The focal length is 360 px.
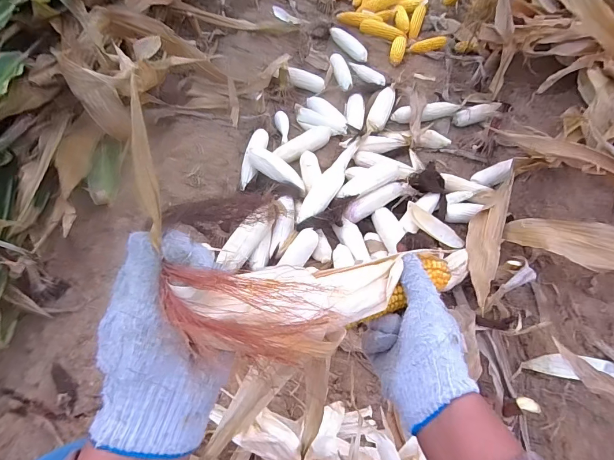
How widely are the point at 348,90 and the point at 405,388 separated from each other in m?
1.11

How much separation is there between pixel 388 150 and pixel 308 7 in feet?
2.88

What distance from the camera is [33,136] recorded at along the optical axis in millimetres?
1012

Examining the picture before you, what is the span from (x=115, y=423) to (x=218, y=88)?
1.09 meters

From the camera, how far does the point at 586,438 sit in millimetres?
698

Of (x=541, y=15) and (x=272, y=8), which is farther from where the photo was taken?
(x=272, y=8)

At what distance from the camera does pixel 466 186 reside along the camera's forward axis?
1.01 meters

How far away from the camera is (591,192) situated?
3.280 feet

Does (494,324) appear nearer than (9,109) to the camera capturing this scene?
Yes

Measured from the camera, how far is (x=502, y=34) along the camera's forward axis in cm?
112.6

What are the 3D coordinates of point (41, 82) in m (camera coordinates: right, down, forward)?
(-0.689, -0.385, 0.963)

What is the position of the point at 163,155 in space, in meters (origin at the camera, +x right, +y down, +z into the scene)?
(-0.389, -0.204, 0.998)

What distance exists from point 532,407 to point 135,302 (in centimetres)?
66.0

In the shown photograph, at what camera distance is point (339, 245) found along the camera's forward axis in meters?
0.90

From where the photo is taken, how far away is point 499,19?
44.26 inches

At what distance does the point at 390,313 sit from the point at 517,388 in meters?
0.64

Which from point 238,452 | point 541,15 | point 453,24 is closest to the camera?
point 238,452

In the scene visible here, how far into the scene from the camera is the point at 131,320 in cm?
23.2

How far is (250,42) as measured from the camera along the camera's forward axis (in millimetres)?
1367

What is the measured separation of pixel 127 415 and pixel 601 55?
1.35 meters

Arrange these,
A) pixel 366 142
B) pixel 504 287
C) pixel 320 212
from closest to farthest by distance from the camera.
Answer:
pixel 504 287, pixel 320 212, pixel 366 142

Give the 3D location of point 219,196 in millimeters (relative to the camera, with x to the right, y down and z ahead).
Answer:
(-233, -90, 981)
